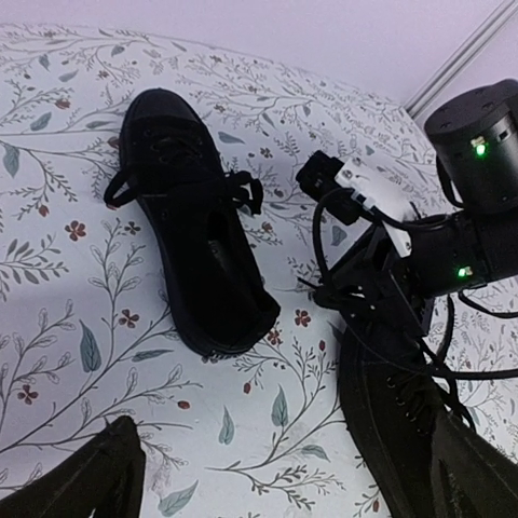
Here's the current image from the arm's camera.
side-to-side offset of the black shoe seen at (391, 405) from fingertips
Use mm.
Right: 82 mm.
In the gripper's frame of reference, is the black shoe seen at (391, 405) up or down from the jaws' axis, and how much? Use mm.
Down: 134 mm.
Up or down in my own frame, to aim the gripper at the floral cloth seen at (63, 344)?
Down.
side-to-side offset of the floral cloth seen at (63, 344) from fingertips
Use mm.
Left: 142 mm.
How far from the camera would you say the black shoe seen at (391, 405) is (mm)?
265 mm.
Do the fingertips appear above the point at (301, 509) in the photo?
Yes.
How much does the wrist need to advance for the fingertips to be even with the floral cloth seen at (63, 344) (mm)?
93 mm.
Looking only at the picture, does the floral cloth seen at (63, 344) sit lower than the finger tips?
No.
